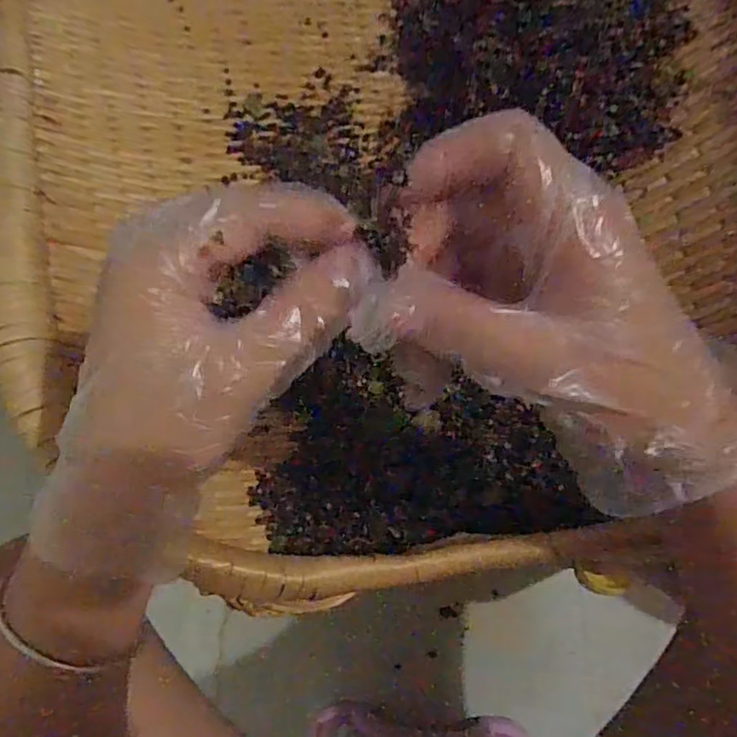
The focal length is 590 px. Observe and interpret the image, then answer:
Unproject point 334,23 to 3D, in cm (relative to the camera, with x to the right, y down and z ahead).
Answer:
(-3.0, -26.5, 52.1)

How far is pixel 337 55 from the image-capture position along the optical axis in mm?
515

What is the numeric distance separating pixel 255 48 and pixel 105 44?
0.371 ft

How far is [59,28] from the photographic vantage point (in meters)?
0.47

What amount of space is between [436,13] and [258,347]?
423mm

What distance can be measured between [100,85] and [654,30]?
1.262ft

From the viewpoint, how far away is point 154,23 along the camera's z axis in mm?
505

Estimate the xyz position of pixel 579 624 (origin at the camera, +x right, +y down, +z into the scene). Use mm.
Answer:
(288, 358, 781)

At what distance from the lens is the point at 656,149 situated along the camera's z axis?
42.7 cm

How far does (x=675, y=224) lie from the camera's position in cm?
41.1

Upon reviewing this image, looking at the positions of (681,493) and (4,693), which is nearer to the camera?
(681,493)

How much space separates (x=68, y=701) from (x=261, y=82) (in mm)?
463

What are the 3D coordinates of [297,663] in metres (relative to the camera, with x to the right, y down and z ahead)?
(-0.104, 0.427, 0.789)

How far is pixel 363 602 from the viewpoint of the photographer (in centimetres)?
81.5

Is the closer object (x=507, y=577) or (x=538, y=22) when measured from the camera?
(x=538, y=22)

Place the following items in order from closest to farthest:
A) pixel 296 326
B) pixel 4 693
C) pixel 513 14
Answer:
pixel 296 326, pixel 4 693, pixel 513 14

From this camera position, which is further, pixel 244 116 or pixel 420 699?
pixel 420 699

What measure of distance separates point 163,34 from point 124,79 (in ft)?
0.18

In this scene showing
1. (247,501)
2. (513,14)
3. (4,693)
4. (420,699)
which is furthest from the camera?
(420,699)

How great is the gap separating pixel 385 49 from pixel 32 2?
26.0 cm

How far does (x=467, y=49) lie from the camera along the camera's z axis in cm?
48.6

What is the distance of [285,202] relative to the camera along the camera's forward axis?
192 mm

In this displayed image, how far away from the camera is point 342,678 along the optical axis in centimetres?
77.8
